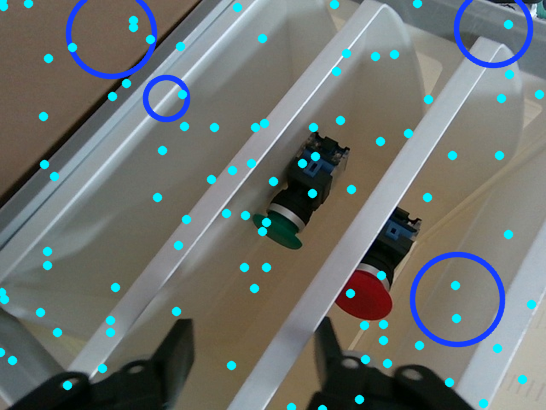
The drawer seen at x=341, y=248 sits 15 cm from the camera.
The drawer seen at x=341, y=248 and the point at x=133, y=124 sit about 13 cm from each other.
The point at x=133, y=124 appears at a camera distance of 18 cm.
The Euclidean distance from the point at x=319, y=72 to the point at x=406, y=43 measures 6 cm.
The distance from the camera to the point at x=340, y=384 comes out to 10 cm.
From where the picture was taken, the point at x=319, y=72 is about 18 cm away.
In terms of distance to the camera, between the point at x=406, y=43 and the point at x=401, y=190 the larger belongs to the point at x=406, y=43.
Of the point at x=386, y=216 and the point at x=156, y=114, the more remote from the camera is the point at x=156, y=114.
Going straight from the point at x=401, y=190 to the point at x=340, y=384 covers 9 cm.
